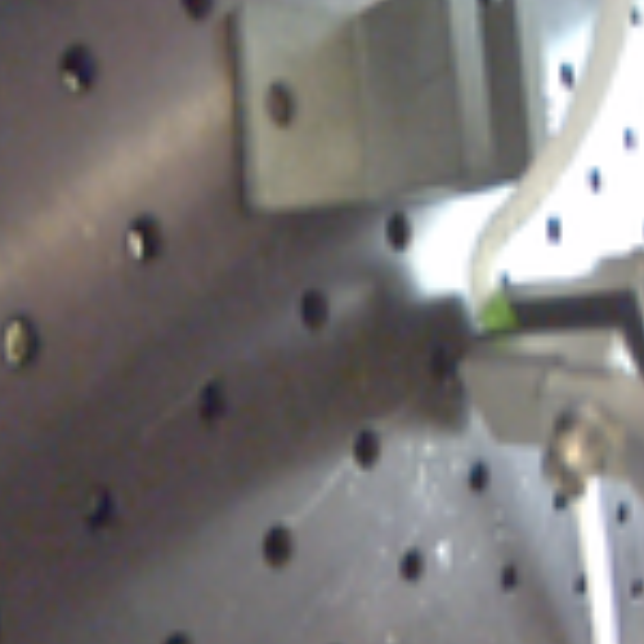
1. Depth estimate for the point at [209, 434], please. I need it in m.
About 0.118 metres
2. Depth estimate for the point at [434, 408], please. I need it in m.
About 0.147 metres
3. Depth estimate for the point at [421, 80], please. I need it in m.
About 0.119 metres
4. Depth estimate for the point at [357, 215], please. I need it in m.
About 0.136 metres
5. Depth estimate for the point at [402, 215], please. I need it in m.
About 0.145 metres
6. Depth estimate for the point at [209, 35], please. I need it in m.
About 0.118 metres
